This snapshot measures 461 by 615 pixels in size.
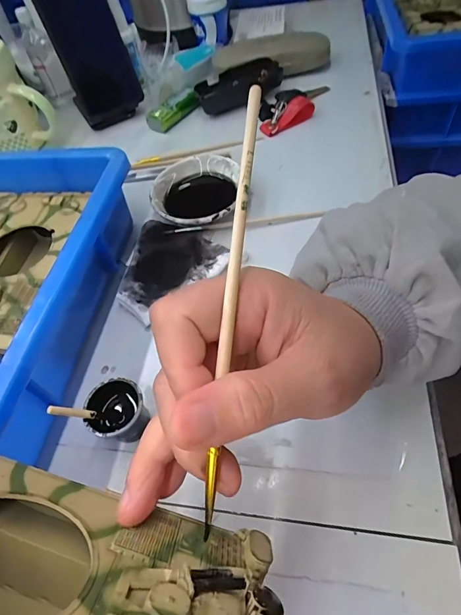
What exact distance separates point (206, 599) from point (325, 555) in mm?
113

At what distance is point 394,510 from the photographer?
0.213 m

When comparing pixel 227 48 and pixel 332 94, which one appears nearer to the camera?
pixel 332 94

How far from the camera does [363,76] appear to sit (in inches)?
18.44

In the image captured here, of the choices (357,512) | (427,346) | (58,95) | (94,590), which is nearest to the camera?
(94,590)

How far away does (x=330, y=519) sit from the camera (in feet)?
0.704

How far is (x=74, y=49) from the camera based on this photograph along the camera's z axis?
439mm

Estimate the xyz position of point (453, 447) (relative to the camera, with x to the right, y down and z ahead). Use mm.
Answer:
(316, 199, 529)

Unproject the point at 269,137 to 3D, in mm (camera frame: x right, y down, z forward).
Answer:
(45, -200, 436)

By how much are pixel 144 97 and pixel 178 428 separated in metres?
0.514

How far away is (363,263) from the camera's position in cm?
19.6

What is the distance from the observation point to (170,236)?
347 mm

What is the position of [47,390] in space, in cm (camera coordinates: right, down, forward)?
(-12.2, 5.5, 24.8)

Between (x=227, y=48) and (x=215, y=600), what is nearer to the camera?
(x=215, y=600)

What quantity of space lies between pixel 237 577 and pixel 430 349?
0.140 m

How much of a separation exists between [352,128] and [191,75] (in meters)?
0.215

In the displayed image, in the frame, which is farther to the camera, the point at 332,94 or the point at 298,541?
the point at 332,94

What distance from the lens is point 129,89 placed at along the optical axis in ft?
1.545

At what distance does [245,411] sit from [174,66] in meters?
0.513

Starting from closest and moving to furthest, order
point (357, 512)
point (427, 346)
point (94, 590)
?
point (94, 590) < point (427, 346) < point (357, 512)

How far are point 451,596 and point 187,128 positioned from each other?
1.615 feet

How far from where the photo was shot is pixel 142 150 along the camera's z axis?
0.480 metres

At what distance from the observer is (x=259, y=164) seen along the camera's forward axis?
47.2cm
